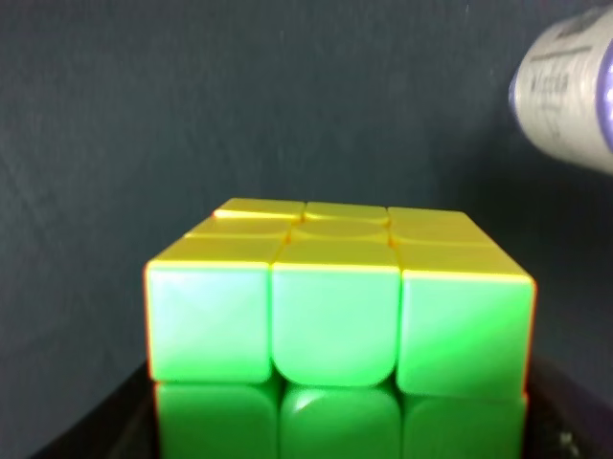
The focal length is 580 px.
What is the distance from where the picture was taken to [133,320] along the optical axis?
1.034 feet

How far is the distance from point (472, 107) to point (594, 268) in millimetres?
102

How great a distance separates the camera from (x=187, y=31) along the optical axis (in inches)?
11.11

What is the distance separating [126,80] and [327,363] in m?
0.241

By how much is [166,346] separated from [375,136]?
217mm

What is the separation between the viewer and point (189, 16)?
0.281m

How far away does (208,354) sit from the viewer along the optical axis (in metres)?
0.087

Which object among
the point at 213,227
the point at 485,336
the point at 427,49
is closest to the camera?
the point at 485,336

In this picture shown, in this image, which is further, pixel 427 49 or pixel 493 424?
pixel 427 49

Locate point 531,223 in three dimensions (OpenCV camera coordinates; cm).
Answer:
(11.2, -0.1, 29.1)

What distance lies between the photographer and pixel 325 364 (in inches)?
3.38

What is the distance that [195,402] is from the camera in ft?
0.289

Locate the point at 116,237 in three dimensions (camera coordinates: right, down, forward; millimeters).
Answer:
(-99, 6, 306)

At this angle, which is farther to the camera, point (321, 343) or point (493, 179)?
point (493, 179)

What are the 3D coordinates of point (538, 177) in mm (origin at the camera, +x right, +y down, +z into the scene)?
(113, -24, 286)

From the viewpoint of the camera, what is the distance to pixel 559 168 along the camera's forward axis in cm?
28.5

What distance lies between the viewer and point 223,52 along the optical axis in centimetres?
28.3

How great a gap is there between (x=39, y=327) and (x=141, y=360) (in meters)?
0.058

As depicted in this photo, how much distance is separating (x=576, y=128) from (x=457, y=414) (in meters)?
0.148

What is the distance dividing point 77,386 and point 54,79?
0.542 ft

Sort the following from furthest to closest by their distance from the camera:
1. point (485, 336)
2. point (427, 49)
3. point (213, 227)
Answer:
point (427, 49), point (213, 227), point (485, 336)

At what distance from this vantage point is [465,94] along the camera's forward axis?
280 mm

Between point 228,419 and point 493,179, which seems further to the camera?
point 493,179
